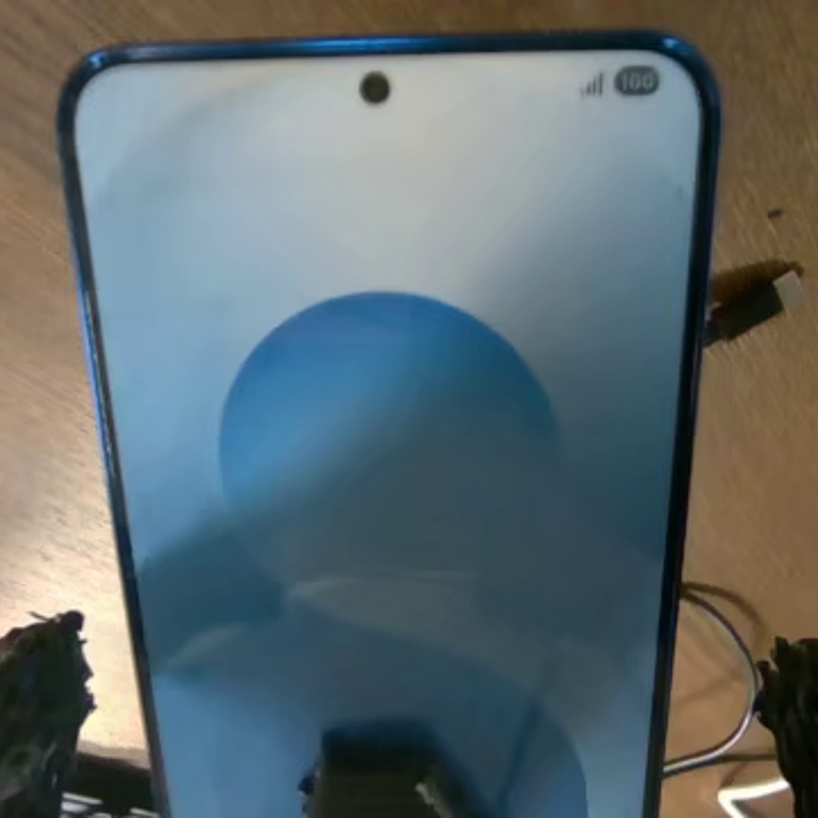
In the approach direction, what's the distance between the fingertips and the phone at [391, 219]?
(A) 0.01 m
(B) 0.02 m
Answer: A
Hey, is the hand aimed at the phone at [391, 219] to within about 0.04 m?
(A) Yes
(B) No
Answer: B
